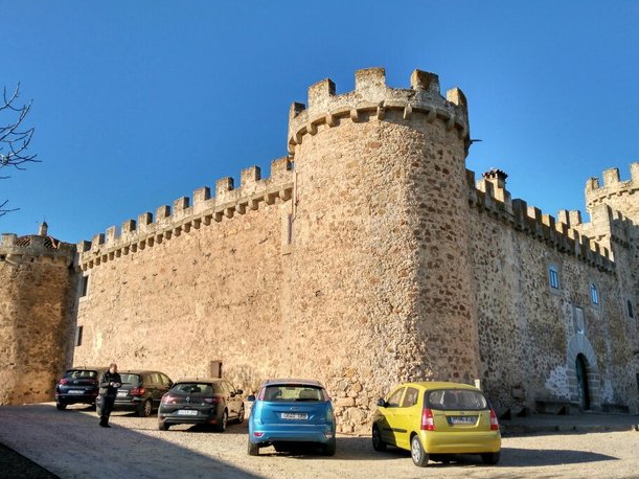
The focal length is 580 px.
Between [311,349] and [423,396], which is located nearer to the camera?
[423,396]

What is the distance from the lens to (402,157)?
14.3 metres

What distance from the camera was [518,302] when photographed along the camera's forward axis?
19834 mm

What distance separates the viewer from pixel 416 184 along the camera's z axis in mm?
14161

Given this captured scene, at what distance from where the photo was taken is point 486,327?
1774 cm

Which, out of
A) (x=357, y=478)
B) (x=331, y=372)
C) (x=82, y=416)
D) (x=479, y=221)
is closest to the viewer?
(x=357, y=478)

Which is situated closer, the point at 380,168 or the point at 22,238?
the point at 380,168

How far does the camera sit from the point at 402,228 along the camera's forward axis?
45.2 feet

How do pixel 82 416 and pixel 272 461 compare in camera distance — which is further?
pixel 82 416

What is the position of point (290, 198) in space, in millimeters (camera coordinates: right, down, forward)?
(-919, -1299, 18294)

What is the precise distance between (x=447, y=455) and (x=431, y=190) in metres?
6.49

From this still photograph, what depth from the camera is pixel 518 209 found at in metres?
21.0

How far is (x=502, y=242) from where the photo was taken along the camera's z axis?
19.9m

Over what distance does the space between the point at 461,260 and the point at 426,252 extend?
1.26 metres

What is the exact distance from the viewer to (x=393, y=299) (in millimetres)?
13239

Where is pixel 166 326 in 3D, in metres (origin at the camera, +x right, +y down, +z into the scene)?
(-5.68, 3.25, 21.66)

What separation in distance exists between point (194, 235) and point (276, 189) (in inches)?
187

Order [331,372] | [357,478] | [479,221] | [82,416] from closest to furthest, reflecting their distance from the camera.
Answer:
[357,478]
[331,372]
[82,416]
[479,221]

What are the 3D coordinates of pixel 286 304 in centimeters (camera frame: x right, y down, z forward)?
(-94, 184, 1634)

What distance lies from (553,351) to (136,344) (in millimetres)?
15920

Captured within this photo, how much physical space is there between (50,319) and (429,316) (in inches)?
807

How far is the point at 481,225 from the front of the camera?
18945mm

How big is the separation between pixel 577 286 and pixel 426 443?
17.4 metres
